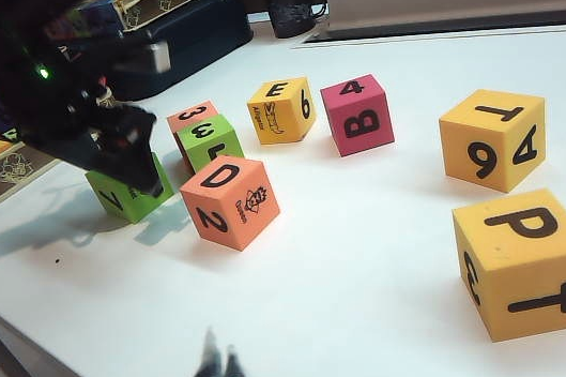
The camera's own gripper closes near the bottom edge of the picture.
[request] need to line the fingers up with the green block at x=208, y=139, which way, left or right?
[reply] Left
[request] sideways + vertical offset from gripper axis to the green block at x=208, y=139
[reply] 5.2 cm to the left, 12.5 cm down
